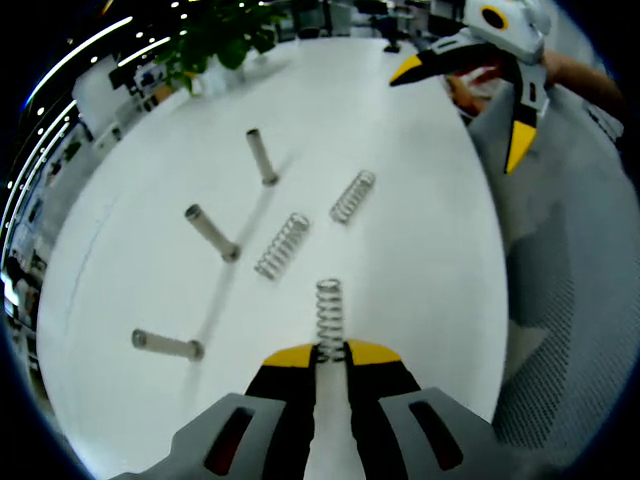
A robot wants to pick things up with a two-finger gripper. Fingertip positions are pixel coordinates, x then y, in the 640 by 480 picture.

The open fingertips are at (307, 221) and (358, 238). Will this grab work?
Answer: No

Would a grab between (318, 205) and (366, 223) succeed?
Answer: Yes

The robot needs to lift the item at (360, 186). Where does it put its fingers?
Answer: [[336, 188], [374, 202]]

